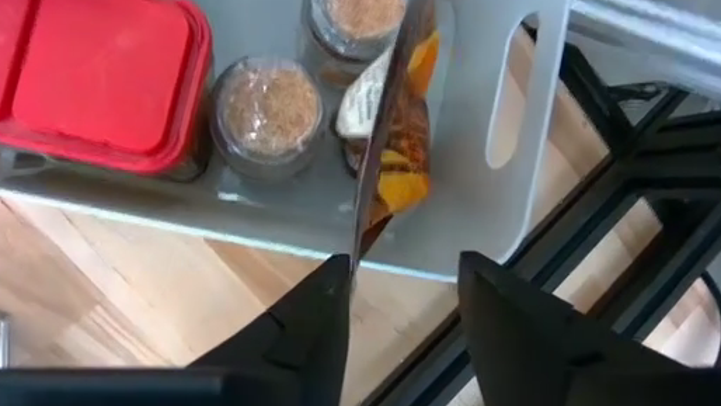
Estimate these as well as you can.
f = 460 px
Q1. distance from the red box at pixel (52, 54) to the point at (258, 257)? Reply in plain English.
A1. I'd say 11.6 cm.

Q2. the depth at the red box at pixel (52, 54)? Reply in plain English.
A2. The depth is 10.6 cm.

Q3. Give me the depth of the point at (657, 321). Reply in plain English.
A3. Its depth is about 22.8 cm.

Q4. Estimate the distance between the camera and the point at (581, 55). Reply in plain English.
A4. Depth: 23.5 cm.

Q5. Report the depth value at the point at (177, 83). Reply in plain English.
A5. I'd estimate 11.3 cm.

